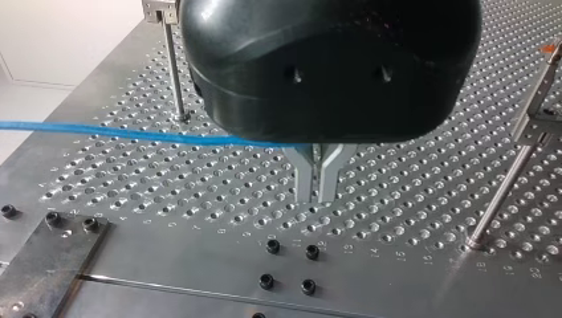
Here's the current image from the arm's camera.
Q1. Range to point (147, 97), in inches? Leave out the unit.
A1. 17.9

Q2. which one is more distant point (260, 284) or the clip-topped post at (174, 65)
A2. clip-topped post at (174, 65)

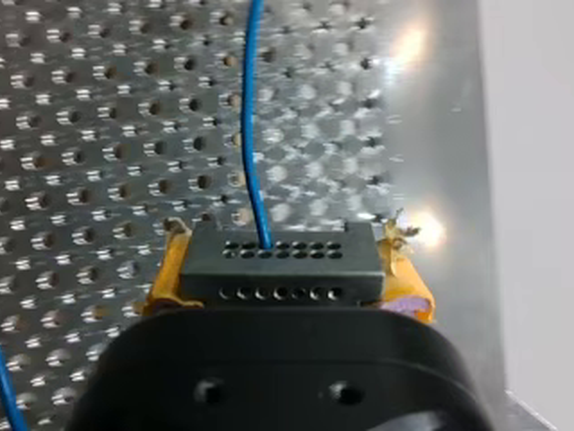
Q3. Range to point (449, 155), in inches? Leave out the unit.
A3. 11.2

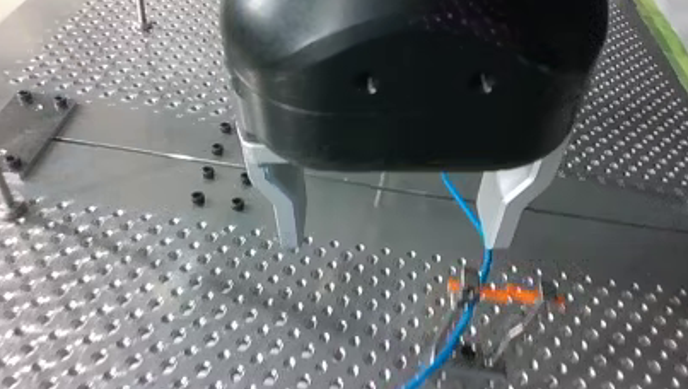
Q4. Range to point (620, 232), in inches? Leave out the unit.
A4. 17.6

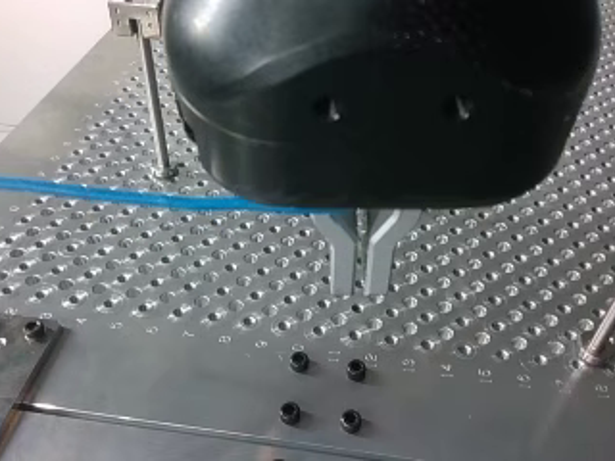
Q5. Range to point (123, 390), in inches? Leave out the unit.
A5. 11.5

